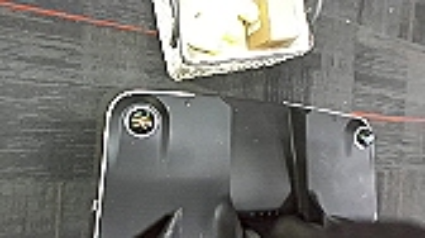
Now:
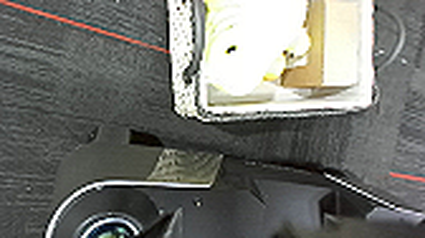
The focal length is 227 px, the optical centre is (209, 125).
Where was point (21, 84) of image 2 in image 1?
[57, 66]
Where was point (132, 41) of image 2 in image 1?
[130, 28]
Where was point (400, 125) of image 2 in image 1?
[354, 73]
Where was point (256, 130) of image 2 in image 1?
[233, 85]
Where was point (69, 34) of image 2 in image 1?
[86, 28]
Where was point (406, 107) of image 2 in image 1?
[356, 58]
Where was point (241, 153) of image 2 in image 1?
hidden
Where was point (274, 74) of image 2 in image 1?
[235, 36]
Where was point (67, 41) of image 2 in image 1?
[84, 33]
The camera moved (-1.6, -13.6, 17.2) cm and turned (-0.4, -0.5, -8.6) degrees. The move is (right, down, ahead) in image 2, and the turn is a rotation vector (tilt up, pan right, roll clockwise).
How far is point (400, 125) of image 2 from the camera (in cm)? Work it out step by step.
Match in image 1: (354, 73)
Lens distortion: small
Corrected for the turn = (354, 73) rotated by (0.4, 0.5, 8.6) degrees = (363, 94)
Disparity in x = 363 - 400 = -37 px
Pixels from centre = 363 - 209 = 154 px
Depth = (focal length * move right - pixels from centre * move ahead) / disparity = (227 * (-1.6) - 154 * 17.2) / (-37) = (-363.2 - 2648.8) / (-37) = -3012 / (-37) = 81.4 cm
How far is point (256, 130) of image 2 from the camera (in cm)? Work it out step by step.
Match in image 1: (233, 85)
Lens distortion: small
Corrected for the turn = (233, 85) rotated by (0.4, 0.5, 8.6) degrees = (241, 88)
Disparity in y = 88 - 130 = -42 px
Pixels from centre = 88 - 125 = -37 px
Depth = (focal length * move down - pixels from centre * move ahead) / disparity = (227 * (-13.6) - (-37) * 17.2) / (-42) = (-3087.2 - (-636.4)) / (-42) = -2450.8 / (-42) = 58.4 cm
